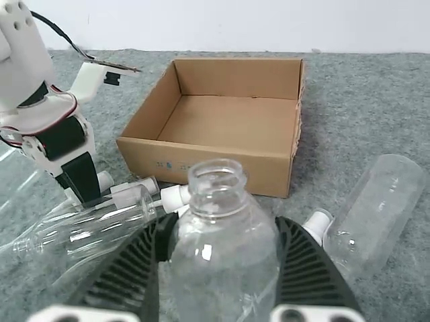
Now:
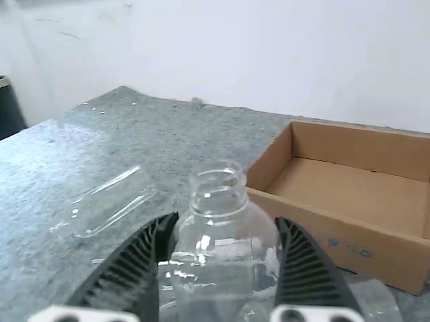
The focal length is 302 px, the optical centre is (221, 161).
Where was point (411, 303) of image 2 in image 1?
[282, 205]
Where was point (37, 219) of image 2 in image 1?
out of view
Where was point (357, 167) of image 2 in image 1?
[239, 96]
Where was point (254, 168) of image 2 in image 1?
[139, 116]
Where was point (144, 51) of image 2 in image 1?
out of view
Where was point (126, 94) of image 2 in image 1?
out of view
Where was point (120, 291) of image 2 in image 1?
on the gripper
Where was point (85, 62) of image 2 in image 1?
out of view
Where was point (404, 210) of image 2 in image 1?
[278, 128]
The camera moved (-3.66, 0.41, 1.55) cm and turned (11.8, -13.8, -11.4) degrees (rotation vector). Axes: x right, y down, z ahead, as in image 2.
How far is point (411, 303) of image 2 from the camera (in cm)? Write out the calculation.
Match in image 1: (282, 205)
Lens distortion: small
Without the rotation = (282, 205) rotated by (-11.8, 13.8, 11.4) degrees = (351, 299)
Disparity in x = 351 - 411 = -60 px
Pixels from centre = 351 - 221 = 130 px
Depth = (focal length · move right - pixels from centre · move ahead) / disparity = (302 · (-3.66) - 130 · 1.55) / (-60) = (-1105.32 - 201.5) / (-60) = -1306.82 / (-60) = 21.8 cm
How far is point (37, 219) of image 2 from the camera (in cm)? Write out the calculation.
Match in image 1: out of view, so can't triangulate
Depth by eye ≈ 35.4 cm
